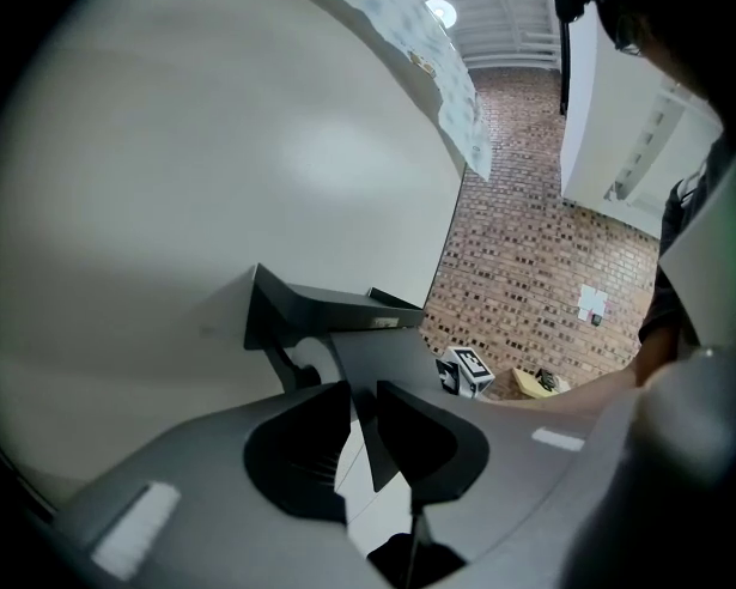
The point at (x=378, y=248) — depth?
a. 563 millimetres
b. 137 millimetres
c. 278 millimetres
c
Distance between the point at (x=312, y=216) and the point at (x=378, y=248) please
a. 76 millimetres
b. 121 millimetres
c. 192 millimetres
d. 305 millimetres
b
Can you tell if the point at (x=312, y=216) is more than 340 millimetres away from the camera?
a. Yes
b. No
b
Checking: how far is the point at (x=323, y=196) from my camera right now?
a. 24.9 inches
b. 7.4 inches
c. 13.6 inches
b
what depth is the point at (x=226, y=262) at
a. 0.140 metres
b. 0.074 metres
a
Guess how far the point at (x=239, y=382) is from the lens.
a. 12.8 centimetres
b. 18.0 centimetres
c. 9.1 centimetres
b
